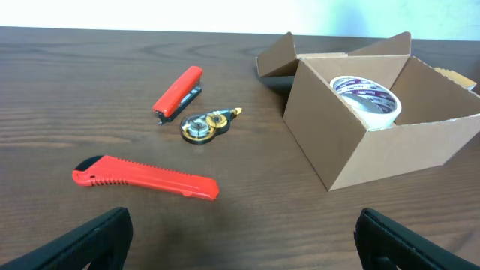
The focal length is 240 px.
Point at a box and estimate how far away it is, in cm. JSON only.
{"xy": [357, 154], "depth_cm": 24.0}
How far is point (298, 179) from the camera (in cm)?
28.9
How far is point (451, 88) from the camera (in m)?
0.308
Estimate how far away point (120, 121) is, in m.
0.325
